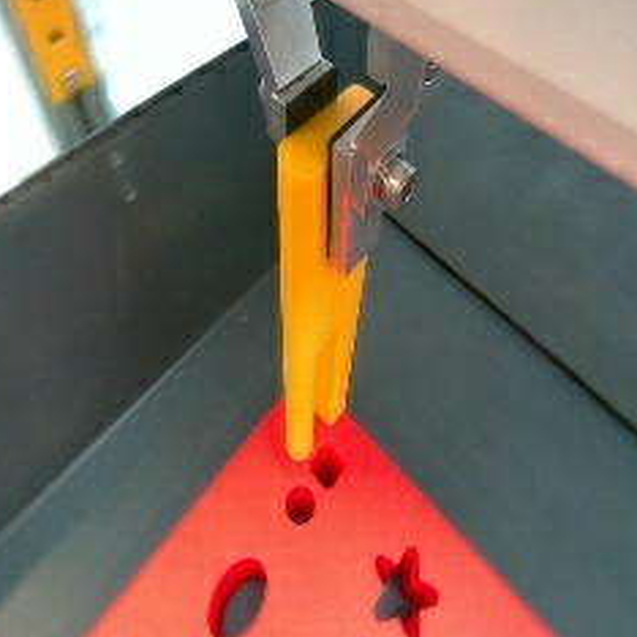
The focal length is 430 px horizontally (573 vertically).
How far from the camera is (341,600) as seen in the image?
0.238 m

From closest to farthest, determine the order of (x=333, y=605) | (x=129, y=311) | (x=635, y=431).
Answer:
(x=333, y=605) → (x=129, y=311) → (x=635, y=431)

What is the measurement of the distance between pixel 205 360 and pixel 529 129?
314 millimetres

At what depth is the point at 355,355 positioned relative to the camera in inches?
14.36

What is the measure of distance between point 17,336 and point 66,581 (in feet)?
0.417

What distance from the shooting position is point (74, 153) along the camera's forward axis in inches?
9.86

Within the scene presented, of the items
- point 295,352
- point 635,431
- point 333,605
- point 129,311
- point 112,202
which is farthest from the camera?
point 635,431

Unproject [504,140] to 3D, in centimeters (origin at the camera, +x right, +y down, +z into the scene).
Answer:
(16.3, -11.7, 37.4)

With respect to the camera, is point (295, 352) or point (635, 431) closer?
point (295, 352)

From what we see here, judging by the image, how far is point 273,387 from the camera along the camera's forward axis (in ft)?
1.146

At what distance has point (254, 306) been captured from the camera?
382 mm

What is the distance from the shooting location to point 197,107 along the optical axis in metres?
0.294

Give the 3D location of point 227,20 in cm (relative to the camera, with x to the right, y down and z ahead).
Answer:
(-7.8, -19.2, 35.8)

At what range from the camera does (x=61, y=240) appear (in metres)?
0.258

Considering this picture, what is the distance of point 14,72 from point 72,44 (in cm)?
3.9

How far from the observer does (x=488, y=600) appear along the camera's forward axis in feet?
0.792

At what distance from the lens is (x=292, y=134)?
0.408ft

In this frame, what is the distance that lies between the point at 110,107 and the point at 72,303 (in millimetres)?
115

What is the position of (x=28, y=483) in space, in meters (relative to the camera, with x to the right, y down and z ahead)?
(-0.204, 0.087, 0.291)

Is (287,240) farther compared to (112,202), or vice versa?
(112,202)

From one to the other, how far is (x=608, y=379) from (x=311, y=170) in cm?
33.3

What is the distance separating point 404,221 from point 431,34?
35.9 cm

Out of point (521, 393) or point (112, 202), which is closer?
point (112, 202)
